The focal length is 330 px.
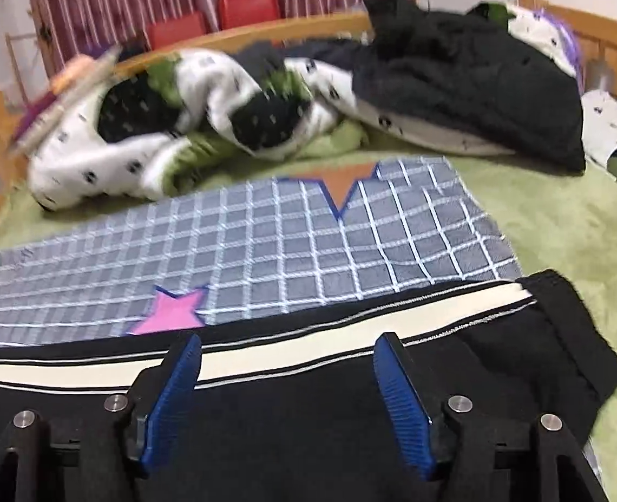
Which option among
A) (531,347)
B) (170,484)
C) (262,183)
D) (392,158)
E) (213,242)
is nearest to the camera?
(170,484)

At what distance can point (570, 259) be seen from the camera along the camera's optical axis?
35.3 cm

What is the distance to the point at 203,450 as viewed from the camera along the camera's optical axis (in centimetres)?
22.6

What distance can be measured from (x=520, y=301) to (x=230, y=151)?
0.559m

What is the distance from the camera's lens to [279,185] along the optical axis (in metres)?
0.519

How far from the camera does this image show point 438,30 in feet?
1.876

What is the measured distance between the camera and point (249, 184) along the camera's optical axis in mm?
532

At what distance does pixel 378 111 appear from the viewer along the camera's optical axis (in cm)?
58.8

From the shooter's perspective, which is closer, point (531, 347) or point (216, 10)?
point (531, 347)

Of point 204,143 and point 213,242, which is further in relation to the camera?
point 204,143

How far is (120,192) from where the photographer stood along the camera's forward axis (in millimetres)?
578

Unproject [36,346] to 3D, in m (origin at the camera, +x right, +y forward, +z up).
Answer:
(-0.370, 0.331, -0.133)

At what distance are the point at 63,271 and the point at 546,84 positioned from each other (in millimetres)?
953

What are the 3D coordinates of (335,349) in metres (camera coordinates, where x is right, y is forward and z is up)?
(0.025, 0.292, -0.089)

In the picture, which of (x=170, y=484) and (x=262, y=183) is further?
(x=262, y=183)

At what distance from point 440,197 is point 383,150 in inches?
9.18

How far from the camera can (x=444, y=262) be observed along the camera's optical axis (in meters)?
0.384

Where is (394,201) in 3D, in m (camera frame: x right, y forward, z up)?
(0.120, 0.454, 0.069)

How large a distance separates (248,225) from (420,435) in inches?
16.86

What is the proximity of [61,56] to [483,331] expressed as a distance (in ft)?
8.818

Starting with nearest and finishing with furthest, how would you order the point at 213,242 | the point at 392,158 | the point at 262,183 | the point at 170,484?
the point at 170,484
the point at 213,242
the point at 262,183
the point at 392,158

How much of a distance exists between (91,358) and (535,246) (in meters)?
0.584

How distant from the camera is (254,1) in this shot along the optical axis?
63.39 inches
